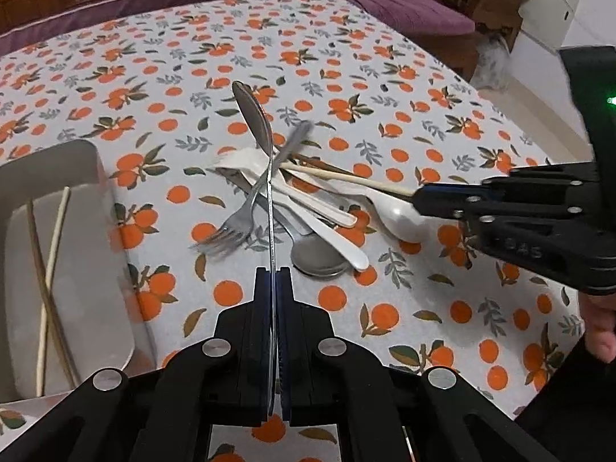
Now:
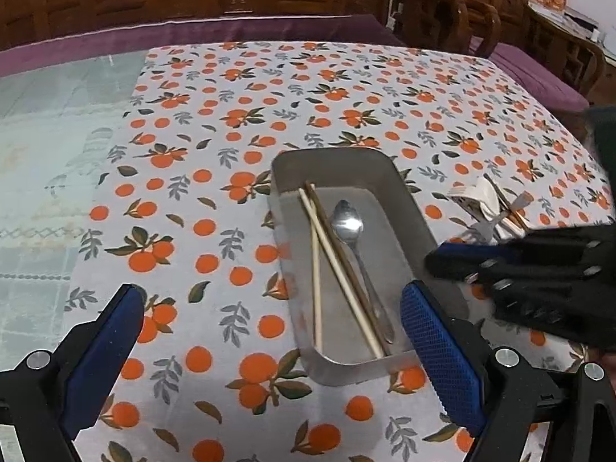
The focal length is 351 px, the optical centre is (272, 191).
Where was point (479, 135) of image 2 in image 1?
[281, 80]
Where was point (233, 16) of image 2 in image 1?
[74, 8]
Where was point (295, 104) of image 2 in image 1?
[63, 99]
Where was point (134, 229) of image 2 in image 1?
out of view
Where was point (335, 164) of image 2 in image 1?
[51, 166]
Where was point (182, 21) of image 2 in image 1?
[25, 26]
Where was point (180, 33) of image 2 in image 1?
[20, 40]
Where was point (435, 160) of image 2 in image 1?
[201, 125]
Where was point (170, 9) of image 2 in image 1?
[14, 16]
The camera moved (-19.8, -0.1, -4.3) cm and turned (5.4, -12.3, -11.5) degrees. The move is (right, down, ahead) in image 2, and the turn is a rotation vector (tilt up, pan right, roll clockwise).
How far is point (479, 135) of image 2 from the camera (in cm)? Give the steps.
In image 1: (281, 80)
Lens distortion: too large to triangulate
Estimated depth ≈ 48.1 cm
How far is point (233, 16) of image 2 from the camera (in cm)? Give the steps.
In image 1: (74, 8)
Lens distortion: too large to triangulate
Estimated depth ≈ 120.0 cm
